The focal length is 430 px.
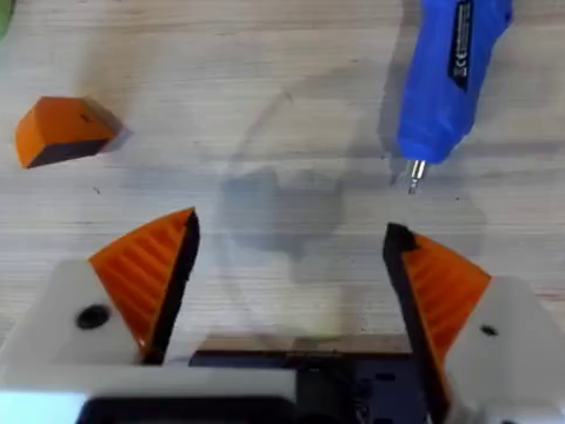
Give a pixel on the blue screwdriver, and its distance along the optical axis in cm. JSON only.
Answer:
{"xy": [445, 77], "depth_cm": 25.4}

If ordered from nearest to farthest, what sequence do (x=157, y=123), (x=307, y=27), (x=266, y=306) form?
(x=307, y=27) → (x=157, y=123) → (x=266, y=306)

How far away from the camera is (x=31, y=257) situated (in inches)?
13.55

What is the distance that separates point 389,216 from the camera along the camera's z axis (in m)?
0.319

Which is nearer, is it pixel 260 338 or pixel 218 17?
pixel 218 17

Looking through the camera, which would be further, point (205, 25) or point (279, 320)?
point (279, 320)

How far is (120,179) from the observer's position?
326 mm

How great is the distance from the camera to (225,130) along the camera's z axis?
31.2cm

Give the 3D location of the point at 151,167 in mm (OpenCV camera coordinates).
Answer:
(-98, -33, 322)

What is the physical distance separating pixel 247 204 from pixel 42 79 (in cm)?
17.4

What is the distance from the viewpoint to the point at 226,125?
0.312 m

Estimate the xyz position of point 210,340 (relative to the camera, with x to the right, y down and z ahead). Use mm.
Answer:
(-59, 105, 351)

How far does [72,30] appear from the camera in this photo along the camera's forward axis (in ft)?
0.995

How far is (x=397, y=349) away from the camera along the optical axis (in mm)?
342

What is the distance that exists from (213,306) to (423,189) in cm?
18.5

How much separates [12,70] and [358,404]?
0.361m

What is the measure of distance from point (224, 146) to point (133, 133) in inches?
2.67

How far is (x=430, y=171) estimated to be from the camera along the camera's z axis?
309 mm
